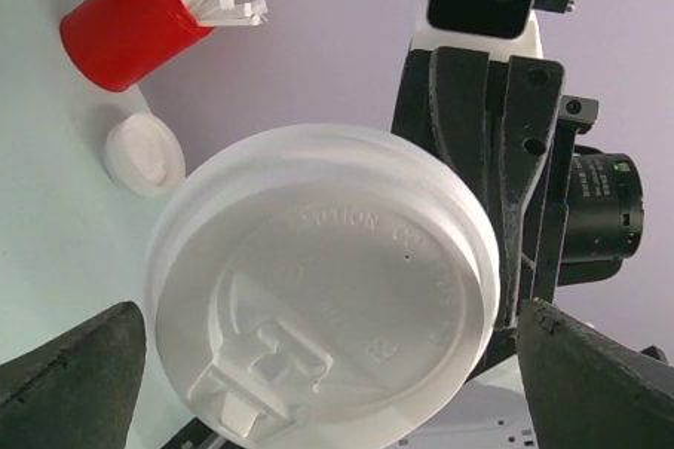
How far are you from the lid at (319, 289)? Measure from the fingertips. about 0.7 cm
